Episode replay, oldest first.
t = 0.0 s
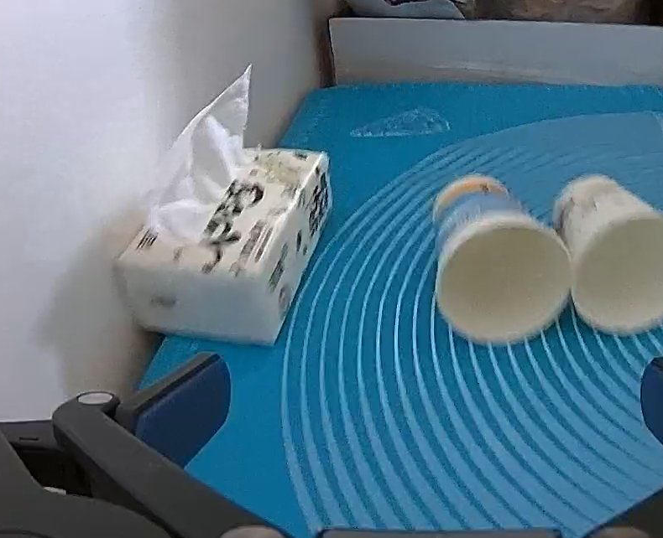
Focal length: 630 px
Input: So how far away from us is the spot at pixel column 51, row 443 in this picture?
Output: 9.3cm
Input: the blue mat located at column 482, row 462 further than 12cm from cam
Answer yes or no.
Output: yes
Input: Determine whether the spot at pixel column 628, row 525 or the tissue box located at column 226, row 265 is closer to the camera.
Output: the spot at pixel column 628, row 525
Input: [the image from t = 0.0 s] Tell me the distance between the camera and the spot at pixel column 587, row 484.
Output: 24.3cm
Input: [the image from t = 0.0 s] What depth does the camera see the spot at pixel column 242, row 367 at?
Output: 32.9cm
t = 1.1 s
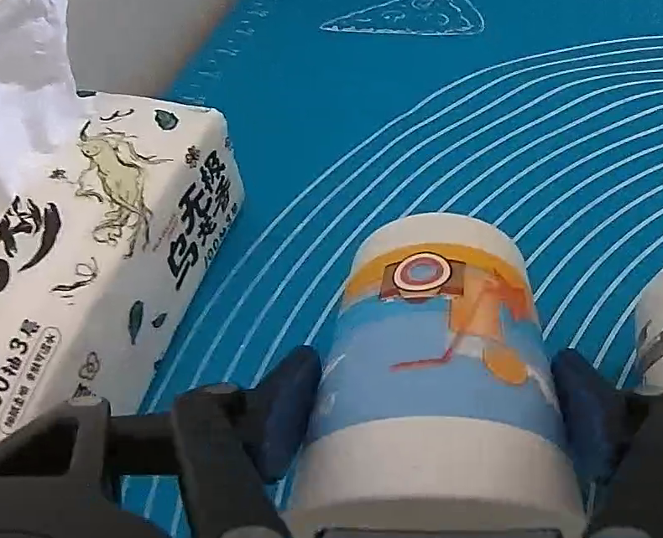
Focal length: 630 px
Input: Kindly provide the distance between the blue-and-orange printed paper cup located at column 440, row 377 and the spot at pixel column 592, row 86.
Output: 20.9cm
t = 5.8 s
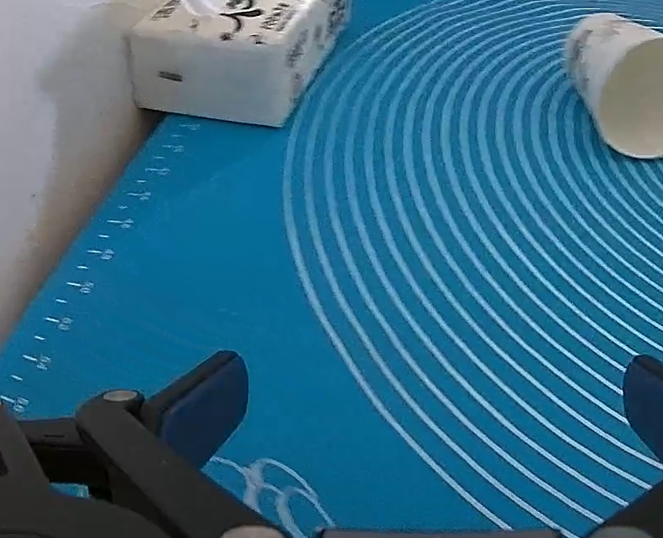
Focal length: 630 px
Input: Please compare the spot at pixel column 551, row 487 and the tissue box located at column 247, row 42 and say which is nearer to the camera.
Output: the spot at pixel column 551, row 487
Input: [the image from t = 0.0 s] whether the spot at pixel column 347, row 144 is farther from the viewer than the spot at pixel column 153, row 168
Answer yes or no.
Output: yes
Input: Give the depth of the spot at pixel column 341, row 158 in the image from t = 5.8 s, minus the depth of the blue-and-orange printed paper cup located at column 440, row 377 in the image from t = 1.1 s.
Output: 19.0cm
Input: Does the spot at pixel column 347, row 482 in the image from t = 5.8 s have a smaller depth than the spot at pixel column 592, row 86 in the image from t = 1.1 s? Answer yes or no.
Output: yes
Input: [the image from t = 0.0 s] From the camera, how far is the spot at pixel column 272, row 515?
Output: 25.5cm
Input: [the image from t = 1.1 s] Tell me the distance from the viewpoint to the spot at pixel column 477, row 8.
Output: 31.2cm
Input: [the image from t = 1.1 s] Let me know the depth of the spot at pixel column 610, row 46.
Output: 28.1cm
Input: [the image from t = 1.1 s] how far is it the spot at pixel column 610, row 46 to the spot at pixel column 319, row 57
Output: 14.9cm
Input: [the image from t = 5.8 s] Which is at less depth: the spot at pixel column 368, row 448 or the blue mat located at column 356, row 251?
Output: the spot at pixel column 368, row 448
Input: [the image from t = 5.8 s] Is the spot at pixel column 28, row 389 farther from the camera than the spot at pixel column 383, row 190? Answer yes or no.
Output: no
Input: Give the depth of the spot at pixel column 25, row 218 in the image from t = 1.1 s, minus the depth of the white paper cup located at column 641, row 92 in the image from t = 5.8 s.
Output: -10.7cm
